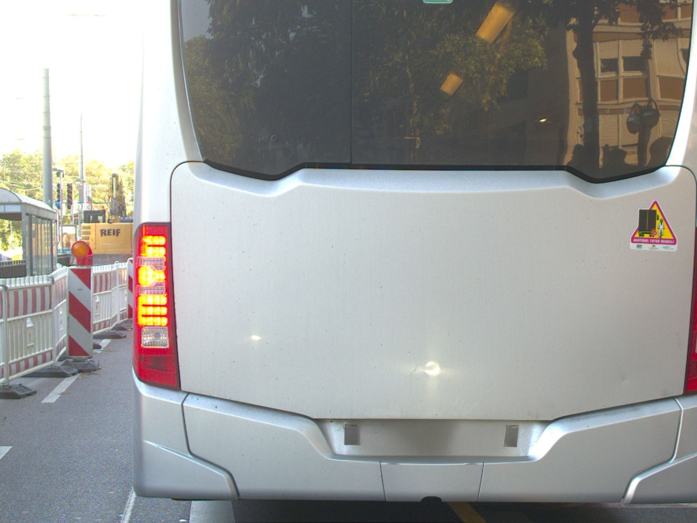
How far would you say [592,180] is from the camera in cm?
610

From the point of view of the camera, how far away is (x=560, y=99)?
6046 mm

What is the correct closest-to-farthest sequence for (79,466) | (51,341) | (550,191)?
(550,191) < (79,466) < (51,341)

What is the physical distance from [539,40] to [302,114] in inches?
39.6

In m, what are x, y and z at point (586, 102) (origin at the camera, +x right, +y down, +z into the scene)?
(0.96, -0.64, 6.03)

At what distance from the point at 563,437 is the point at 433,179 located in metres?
1.18

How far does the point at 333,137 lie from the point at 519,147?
76cm

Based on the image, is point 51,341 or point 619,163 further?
point 51,341

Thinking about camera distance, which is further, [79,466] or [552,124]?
[79,466]

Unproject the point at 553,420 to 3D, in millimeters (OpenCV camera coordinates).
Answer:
(832, 642, 6073)

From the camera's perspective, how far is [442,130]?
6059 millimetres

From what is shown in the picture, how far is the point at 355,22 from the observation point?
601 cm

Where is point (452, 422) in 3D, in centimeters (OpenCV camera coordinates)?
(43, 65, 612)

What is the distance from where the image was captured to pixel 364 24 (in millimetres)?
6067

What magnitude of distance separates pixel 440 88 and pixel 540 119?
1.38 ft

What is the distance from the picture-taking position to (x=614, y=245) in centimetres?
610

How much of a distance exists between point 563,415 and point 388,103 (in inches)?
56.9

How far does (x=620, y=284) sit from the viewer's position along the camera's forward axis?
6065mm

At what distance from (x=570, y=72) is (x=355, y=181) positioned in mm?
985

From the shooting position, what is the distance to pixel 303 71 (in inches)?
239

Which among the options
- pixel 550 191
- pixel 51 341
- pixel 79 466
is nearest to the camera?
pixel 550 191

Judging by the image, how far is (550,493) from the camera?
6.08 m
